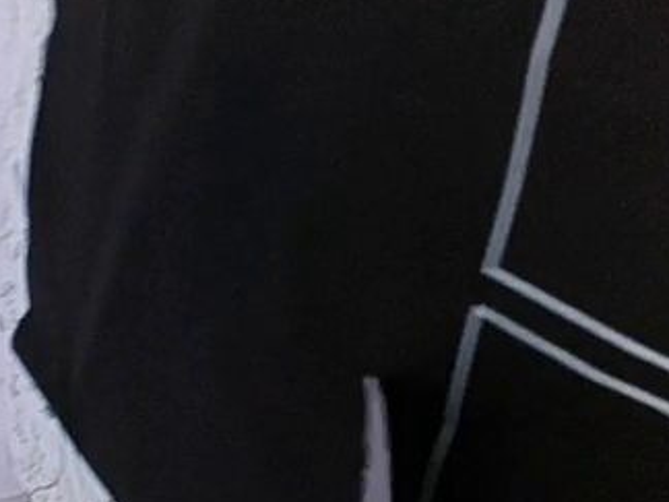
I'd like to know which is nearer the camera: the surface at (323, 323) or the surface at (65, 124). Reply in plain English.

Of the surface at (323, 323) and the surface at (65, 124), nearest the camera position is the surface at (323, 323).

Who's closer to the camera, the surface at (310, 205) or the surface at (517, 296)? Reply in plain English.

Of the surface at (310, 205) and the surface at (517, 296), the camera is closer to the surface at (517, 296).

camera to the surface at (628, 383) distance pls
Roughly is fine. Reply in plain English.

The estimated depth of the surface at (628, 383) from the camera is 106 millimeters.

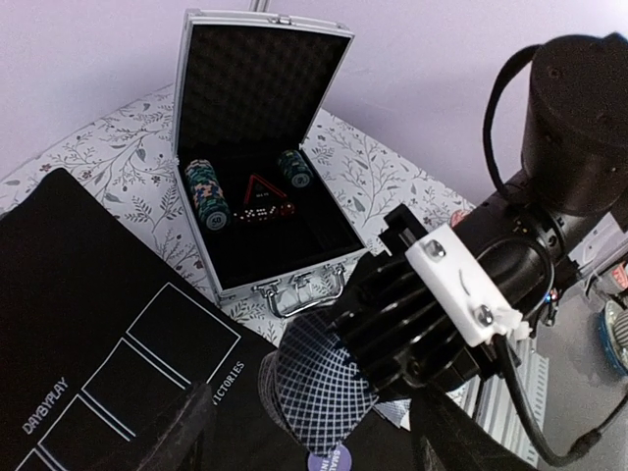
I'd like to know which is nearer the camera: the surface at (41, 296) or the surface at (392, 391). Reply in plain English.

Of the surface at (41, 296) and the surface at (392, 391), nearest the camera position is the surface at (392, 391).

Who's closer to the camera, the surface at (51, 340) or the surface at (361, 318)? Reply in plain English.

Of the surface at (51, 340) and the surface at (361, 318), the camera is closer to the surface at (361, 318).

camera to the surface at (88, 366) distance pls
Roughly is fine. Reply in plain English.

The estimated depth of the surface at (88, 366) from the camera is 260 millimeters.

